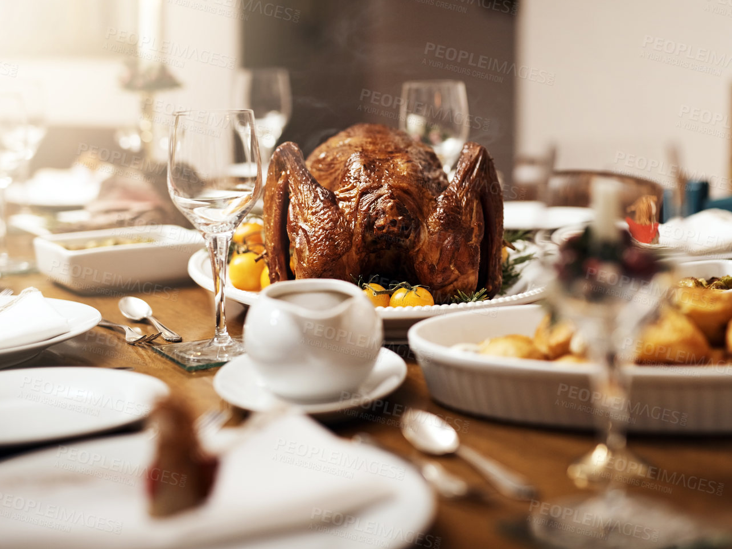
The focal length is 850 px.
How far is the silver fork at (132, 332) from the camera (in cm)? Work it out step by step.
Opposite edges: (97, 325), (156, 338)
Physical size across the line of sight ≈ 7.8 cm
Apparent size = √((156 - 97)² + (338 - 325)²) = 60 px
Distance = focal length × physical size / apparent size = 850 × 7.8 / 60 = 110.5 cm
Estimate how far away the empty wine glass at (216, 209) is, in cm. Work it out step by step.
Opposite edges: (217, 110), (204, 369)
Physical size across the line of sight ≈ 30.4 cm
Apparent size = √((217 - 204)² + (369 - 110)²) = 259 px
Distance = focal length × physical size / apparent size = 850 × 30.4 / 259 = 99.8 cm
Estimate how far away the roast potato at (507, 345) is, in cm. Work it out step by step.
Opposite edges: (478, 350), (544, 356)
Physical size across the line of sight ≈ 6.3 cm
Apparent size = √((544 - 478)² + (356 - 350)²) = 66 px
Distance = focal length × physical size / apparent size = 850 × 6.3 / 66 = 81.1 cm
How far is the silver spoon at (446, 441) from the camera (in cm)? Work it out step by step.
Opposite edges: (400, 420), (537, 493)
Physical size across the line of sight ≈ 12.8 cm
Apparent size = √((537 - 400)² + (493 - 420)²) = 155 px
Distance = focal length × physical size / apparent size = 850 × 12.8 / 155 = 70.2 cm
